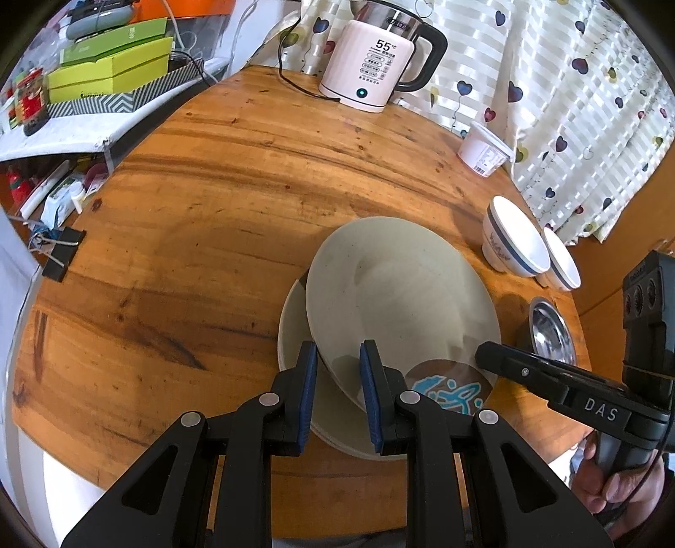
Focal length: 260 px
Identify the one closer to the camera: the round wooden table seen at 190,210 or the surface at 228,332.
The surface at 228,332
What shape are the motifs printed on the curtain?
Many of the motifs on the curtain are heart-shaped.
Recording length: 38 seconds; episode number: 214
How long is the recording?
38 seconds
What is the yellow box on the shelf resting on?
The yellow box is resting on a box with a black-and-white pattern.
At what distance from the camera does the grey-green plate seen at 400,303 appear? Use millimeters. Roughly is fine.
170 mm
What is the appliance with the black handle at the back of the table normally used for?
It is an electric kettle, normally used for boiling water.
